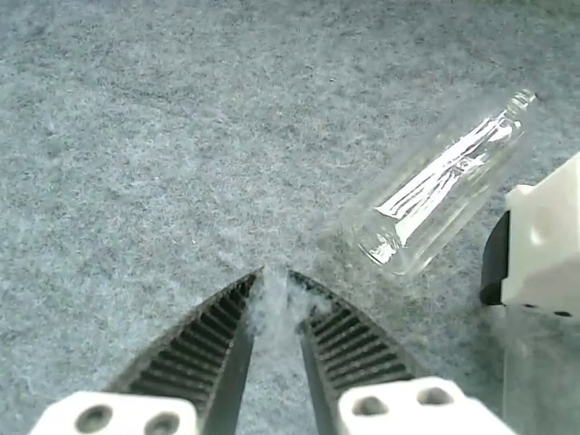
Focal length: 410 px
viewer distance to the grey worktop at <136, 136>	22 cm
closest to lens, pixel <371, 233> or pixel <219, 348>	pixel <219, 348>
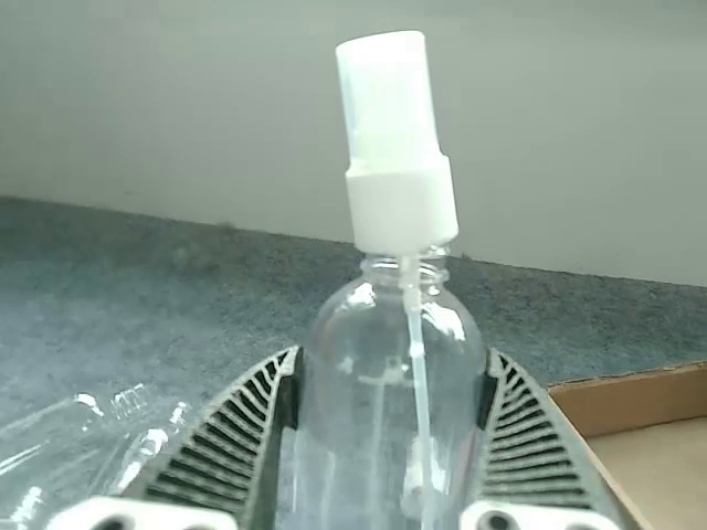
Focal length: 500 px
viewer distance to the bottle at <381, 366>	10 cm
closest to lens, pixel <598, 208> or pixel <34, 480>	pixel <34, 480>
